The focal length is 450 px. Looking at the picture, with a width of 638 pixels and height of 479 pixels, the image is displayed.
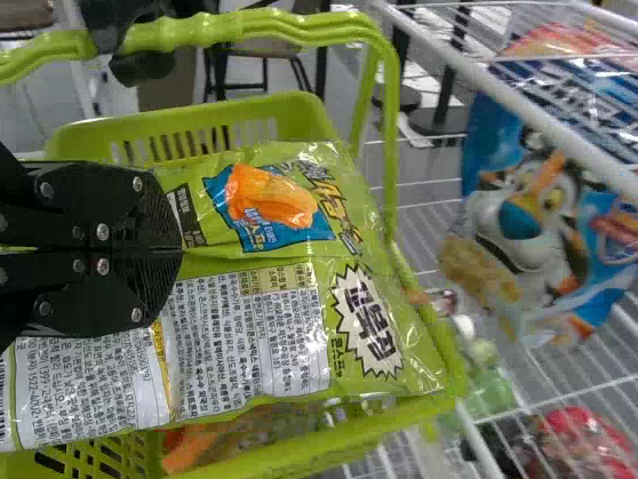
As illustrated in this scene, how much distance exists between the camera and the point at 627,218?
37.2cm

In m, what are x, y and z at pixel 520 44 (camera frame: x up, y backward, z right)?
(0.215, -0.487, 0.221)

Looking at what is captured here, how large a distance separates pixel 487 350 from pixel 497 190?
35.6cm

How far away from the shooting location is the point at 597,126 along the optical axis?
40.0 cm

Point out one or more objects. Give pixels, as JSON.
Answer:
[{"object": "green snack bag", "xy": [253, 345]}, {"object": "basket", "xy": [424, 405]}, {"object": "orange package", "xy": [197, 444]}]

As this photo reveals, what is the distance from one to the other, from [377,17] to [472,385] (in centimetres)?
53.6

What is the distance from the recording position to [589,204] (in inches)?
15.62

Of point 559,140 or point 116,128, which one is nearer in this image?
point 559,140

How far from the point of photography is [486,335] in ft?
2.543

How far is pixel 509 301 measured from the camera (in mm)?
467

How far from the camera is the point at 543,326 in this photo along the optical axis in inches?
18.09

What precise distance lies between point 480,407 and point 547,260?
319 millimetres

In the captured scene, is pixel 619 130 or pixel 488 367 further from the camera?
pixel 488 367

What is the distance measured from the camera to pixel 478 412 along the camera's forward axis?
0.647 metres

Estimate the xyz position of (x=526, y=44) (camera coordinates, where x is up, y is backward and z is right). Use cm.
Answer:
(21.4, -48.4, 22.6)

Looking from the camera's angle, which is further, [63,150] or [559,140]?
[63,150]

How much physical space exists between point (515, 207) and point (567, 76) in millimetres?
137

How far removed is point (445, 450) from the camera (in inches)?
28.40
